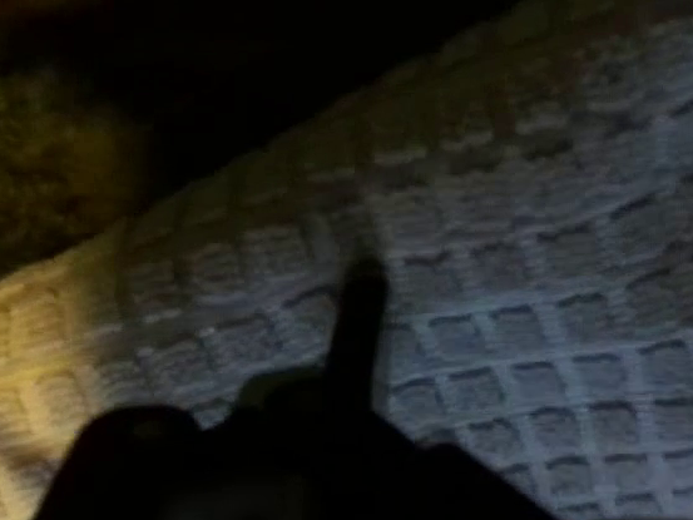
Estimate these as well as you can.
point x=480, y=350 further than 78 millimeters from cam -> yes
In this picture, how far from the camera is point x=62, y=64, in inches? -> 8.0 inches
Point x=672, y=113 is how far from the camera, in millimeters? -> 143 millimeters
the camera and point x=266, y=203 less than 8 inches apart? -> yes
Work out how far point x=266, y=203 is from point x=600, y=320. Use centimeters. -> 6.2 centimeters
